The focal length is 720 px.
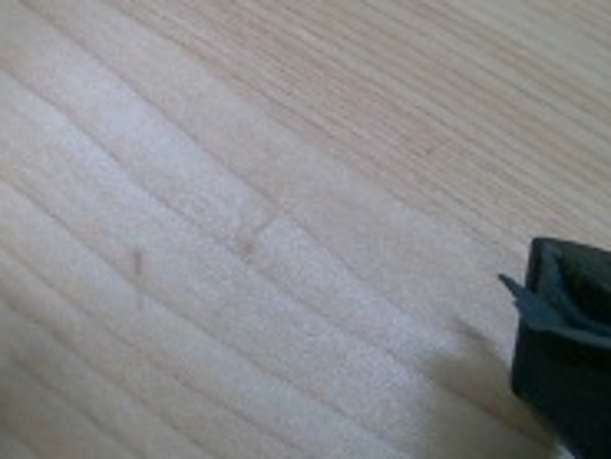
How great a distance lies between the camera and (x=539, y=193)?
0.127m

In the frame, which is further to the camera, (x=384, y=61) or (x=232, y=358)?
(x=384, y=61)

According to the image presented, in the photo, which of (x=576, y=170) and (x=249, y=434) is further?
(x=576, y=170)

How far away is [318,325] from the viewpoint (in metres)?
0.109

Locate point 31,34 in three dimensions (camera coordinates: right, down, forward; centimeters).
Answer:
(-5.1, -3.7, 12.9)

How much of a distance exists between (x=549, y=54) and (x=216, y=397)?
9.1cm

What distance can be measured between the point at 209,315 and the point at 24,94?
53 millimetres

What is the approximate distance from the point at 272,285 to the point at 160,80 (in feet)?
0.145

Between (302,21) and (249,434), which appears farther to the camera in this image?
(302,21)

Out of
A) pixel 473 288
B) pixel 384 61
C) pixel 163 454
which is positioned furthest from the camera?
pixel 384 61

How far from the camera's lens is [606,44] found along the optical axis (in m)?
0.146

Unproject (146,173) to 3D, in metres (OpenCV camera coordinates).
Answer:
(-0.027, -0.009, 0.117)

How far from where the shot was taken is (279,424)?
10.1 cm

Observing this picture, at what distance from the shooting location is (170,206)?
4.53 inches

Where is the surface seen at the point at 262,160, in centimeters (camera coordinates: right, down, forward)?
(-0.8, -1.2, 12.2)

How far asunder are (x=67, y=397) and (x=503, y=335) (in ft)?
0.212

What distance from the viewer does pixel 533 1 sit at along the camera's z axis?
0.150m

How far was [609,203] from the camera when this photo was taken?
0.420ft

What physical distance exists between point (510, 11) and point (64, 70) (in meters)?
0.086

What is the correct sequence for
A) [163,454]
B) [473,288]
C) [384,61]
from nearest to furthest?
[163,454], [473,288], [384,61]

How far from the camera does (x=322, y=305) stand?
0.111 meters

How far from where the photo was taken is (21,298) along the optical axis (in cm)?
10.3
